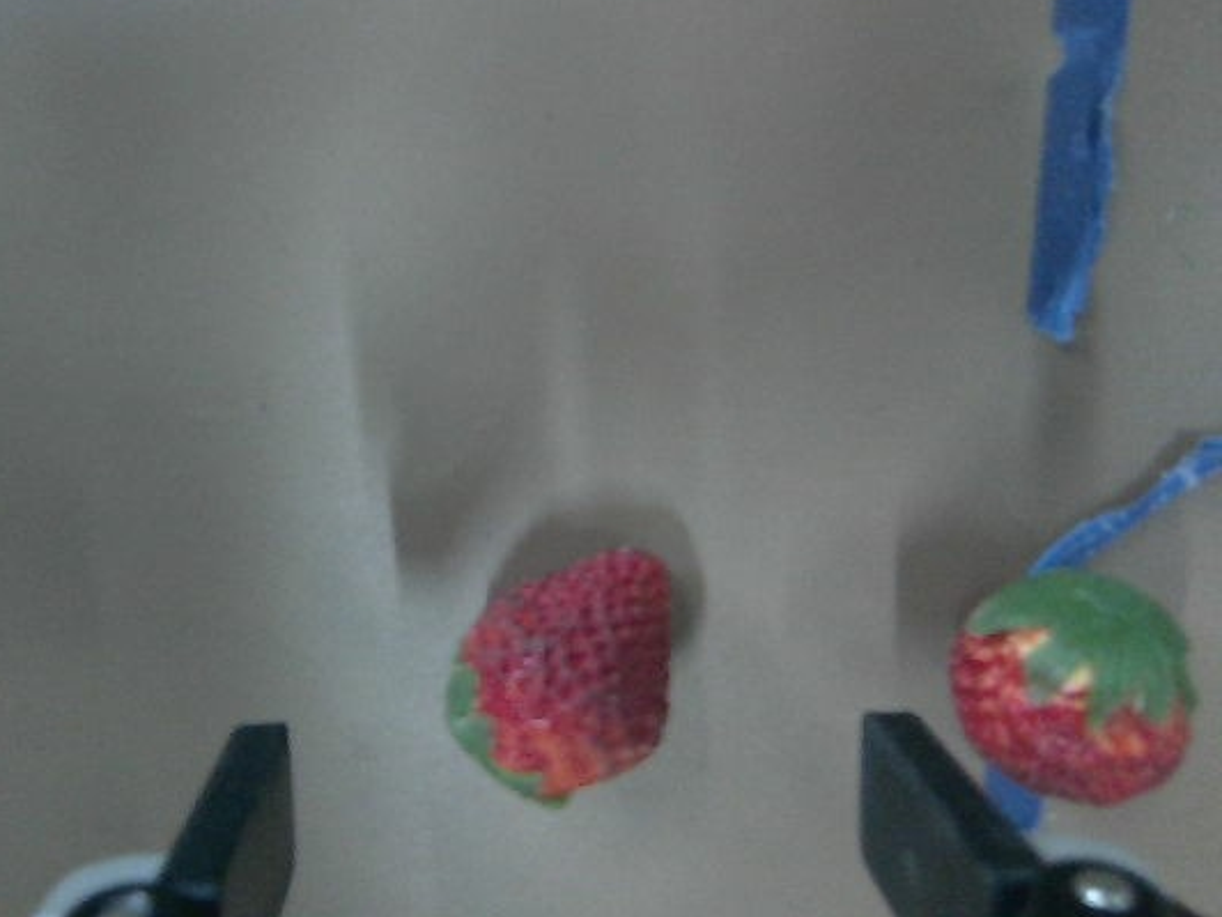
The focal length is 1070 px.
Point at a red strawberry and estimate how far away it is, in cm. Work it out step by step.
Location: (561, 676)
Opposite edges: (458, 736), (670, 631)
Apparent size = √((670 − 458)² + (736 − 631)²) = 237 px
Actual size ≈ 3.4 cm
Depth = focal length × actual size / apparent size = 1070 × 3.4 / 237 = 15.4 cm
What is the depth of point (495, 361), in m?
0.16
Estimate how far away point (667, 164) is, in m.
0.15
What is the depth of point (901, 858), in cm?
13.5
